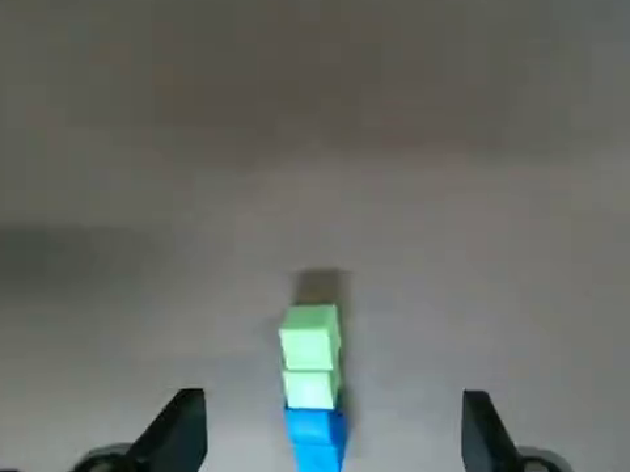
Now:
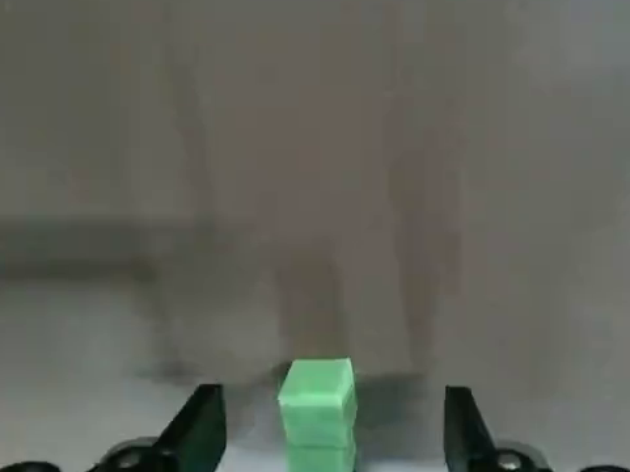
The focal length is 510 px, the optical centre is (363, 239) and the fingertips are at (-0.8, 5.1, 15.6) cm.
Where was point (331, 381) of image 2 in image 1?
[319, 320]
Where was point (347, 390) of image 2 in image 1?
[333, 326]
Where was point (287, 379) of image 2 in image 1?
[284, 320]
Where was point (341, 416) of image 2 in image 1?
[327, 345]
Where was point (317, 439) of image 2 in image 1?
[309, 365]
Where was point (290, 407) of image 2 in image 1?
[286, 339]
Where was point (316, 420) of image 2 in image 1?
[307, 349]
